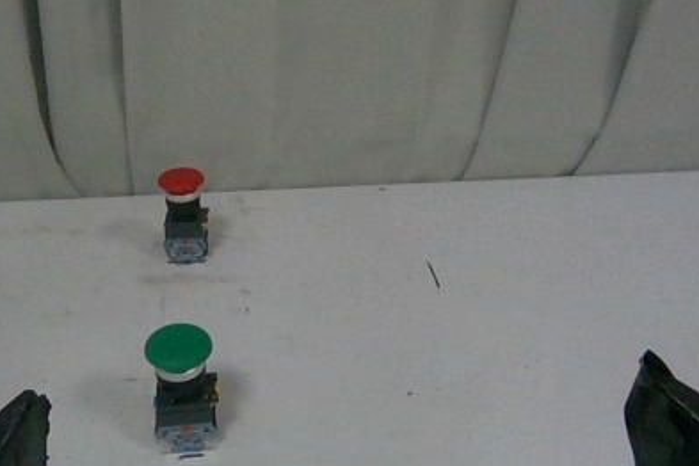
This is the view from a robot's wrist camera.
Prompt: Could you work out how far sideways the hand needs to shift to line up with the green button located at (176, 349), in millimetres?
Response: 51 millimetres to the left

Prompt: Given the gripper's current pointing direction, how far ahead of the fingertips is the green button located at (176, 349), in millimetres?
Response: 235 millimetres

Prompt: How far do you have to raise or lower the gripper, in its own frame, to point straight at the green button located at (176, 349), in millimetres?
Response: 185 millimetres down

